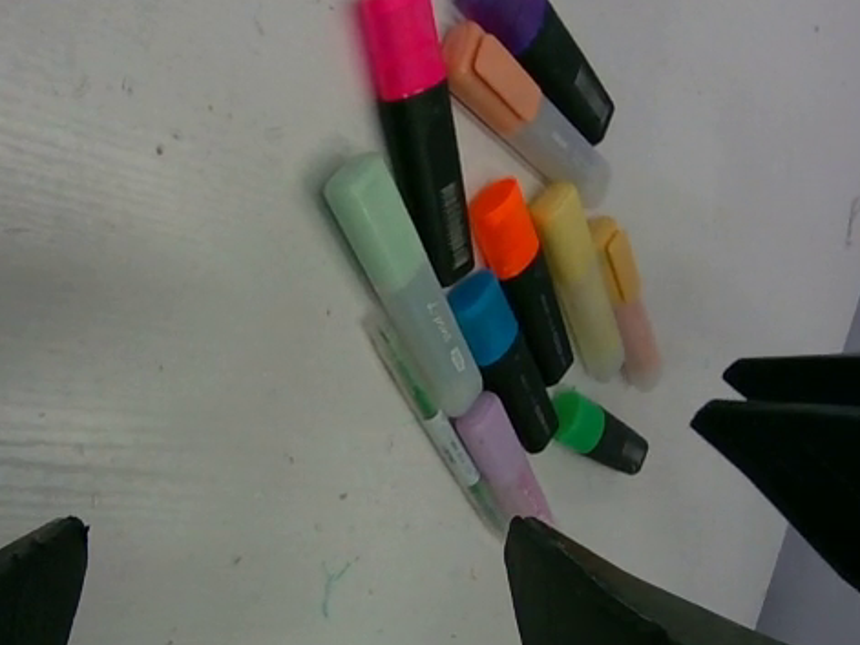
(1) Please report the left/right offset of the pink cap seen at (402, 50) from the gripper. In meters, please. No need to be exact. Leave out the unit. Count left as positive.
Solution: -0.03
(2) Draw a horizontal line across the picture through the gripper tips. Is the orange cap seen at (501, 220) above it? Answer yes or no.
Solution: Yes
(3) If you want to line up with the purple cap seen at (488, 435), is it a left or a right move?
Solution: right
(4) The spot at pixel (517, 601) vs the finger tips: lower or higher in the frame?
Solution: Lower
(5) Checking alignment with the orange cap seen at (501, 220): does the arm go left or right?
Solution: right
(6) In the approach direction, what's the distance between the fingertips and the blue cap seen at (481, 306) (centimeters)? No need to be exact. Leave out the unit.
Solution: 14
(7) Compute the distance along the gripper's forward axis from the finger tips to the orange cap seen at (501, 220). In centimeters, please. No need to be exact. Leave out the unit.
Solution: 16
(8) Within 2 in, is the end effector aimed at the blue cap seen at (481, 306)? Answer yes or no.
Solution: No
